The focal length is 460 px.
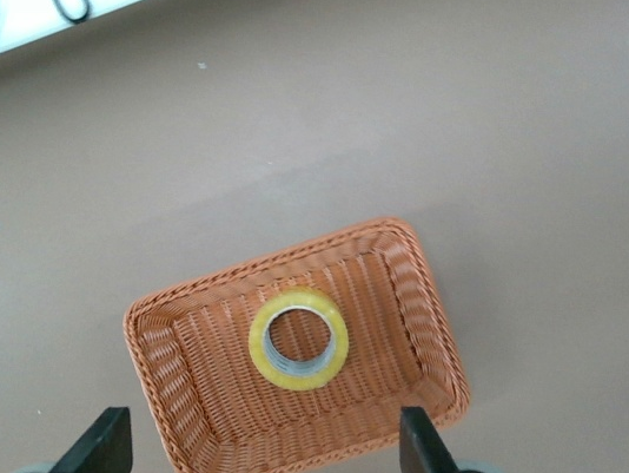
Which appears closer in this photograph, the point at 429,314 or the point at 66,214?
the point at 429,314

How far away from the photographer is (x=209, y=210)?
0.553m

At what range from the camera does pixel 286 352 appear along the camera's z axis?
1.821ft

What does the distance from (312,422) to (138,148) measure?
0.395 m

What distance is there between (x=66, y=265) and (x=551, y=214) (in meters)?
0.594

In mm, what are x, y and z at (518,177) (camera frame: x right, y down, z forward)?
(242, -70, 552)

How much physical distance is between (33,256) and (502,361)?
592 mm

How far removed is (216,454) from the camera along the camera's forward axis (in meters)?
0.526

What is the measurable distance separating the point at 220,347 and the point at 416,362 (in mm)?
239

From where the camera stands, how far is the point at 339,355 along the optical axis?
0.509m

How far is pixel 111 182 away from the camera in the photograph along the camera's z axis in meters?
0.552

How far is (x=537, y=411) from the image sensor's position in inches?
21.89

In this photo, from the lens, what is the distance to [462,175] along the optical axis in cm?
55.2

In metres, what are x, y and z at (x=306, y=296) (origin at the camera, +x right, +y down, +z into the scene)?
(-0.009, 0.067, 0.508)

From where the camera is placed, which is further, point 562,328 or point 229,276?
point 562,328

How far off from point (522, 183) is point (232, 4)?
407 millimetres

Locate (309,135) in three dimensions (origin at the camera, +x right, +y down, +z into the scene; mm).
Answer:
(-7, -121, 551)

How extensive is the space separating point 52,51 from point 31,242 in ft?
0.779

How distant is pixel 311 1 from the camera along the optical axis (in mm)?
547

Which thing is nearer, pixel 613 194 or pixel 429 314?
pixel 429 314

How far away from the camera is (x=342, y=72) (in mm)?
549
